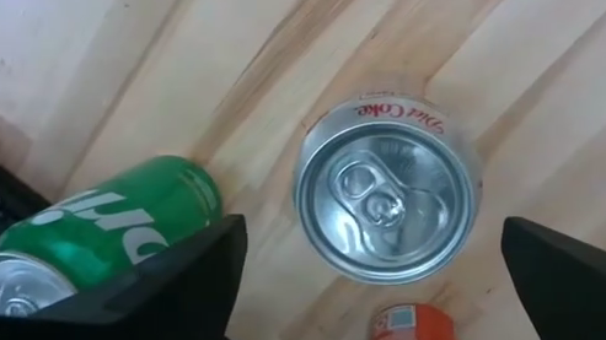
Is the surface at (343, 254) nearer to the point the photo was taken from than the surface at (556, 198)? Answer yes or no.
Yes
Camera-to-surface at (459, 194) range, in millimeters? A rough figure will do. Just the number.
118
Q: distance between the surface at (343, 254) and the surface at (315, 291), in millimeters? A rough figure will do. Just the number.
164
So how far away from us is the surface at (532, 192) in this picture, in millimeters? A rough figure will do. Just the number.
225
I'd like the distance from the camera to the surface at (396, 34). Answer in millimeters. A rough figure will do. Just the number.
216
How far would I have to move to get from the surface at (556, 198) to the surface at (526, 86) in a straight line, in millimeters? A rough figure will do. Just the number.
70
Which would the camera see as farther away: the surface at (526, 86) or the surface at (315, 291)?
surface at (315, 291)
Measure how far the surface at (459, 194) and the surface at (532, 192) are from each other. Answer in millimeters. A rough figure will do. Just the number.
140
